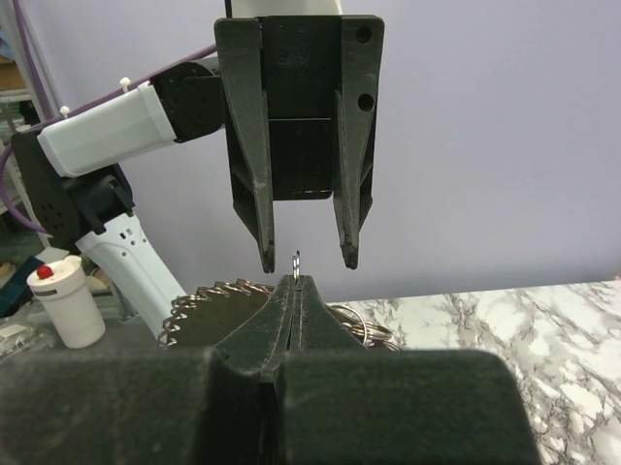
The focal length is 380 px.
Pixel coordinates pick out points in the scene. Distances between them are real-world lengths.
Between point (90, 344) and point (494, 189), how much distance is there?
0.843 meters

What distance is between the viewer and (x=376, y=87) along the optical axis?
18.9cm

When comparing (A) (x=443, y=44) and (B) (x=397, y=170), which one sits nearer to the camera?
(A) (x=443, y=44)

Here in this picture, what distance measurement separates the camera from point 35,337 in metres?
0.721

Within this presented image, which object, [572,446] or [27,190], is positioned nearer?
[27,190]

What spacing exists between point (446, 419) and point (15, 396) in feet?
0.117

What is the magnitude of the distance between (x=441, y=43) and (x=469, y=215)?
322 mm

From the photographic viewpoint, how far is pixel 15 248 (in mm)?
2605

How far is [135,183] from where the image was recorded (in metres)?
0.724

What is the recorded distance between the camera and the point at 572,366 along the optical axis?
58.9cm

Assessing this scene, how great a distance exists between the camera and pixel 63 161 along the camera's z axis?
15.63 inches

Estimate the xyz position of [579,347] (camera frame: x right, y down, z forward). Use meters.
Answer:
(0.440, 0.186, 0.621)

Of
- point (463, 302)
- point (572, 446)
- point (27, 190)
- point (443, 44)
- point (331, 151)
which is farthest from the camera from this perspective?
point (463, 302)

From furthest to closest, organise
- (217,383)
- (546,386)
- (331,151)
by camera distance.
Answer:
1. (546,386)
2. (331,151)
3. (217,383)

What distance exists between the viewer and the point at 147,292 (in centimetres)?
47.8

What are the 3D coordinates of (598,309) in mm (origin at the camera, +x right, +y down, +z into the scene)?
(526, 138, 694)

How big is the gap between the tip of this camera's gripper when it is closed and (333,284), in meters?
0.683

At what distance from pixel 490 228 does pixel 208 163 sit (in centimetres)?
56.5

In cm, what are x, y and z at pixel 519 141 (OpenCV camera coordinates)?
(37.1, -16.7, 67.9)

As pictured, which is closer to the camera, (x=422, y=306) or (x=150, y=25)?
(x=150, y=25)

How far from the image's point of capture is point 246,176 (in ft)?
0.694

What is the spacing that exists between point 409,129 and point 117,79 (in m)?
0.502

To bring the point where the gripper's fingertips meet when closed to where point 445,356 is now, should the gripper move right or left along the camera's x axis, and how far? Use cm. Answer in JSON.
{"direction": "right", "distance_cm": 1.8}

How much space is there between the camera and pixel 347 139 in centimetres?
18.2

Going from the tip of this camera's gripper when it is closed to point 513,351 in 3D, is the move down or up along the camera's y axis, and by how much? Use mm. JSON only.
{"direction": "down", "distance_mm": 175}

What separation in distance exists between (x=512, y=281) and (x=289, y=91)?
0.778m

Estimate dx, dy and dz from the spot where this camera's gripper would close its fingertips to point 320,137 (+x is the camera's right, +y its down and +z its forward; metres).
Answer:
(0.010, -0.076, 0.071)
